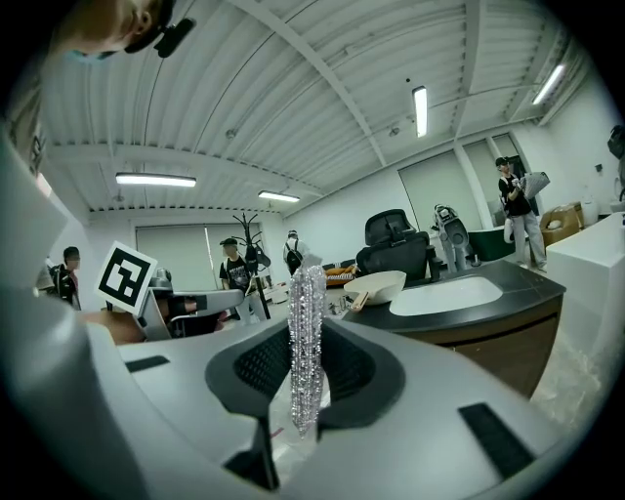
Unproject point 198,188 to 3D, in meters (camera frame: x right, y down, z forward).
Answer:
(-2.288, -1.177, 2.428)

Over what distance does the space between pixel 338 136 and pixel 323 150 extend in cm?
41.3

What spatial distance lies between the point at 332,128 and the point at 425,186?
262.3cm

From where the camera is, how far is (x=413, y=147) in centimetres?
269.8

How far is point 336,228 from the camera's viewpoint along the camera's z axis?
14.226ft

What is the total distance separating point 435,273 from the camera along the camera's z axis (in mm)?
613

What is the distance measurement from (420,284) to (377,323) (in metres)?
0.40

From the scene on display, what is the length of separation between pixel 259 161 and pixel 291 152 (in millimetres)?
599

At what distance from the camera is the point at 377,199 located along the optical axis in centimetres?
356.9

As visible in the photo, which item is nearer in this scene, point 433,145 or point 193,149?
point 193,149

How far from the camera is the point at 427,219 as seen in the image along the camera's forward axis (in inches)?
117.28

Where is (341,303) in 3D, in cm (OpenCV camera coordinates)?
(54.9, 105.4, 262.9)

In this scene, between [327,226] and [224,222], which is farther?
[327,226]

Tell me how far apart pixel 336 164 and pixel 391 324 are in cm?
342.8

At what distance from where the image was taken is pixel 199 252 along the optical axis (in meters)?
3.21

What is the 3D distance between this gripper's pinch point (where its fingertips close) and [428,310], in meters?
0.55

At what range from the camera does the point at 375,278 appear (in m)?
0.80

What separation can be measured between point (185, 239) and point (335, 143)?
4.00 m

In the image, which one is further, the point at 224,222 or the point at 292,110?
the point at 224,222

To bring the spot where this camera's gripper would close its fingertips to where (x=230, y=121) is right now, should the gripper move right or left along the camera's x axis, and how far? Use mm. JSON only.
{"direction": "left", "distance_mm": 1008}

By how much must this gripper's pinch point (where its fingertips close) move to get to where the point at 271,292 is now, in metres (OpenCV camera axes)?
(-1.086, 1.188, 3.737)

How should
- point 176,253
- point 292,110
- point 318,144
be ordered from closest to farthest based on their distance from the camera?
point 292,110 → point 318,144 → point 176,253

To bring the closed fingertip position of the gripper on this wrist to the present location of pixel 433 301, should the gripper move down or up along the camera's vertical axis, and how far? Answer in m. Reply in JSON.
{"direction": "down", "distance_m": 0.159}

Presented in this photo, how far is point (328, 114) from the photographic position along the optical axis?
5.494 ft

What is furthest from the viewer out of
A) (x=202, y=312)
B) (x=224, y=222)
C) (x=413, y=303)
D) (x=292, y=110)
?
(x=224, y=222)

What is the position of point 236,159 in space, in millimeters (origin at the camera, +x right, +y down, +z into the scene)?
(-1256, -1463, 2091)

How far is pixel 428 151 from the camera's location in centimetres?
266.5
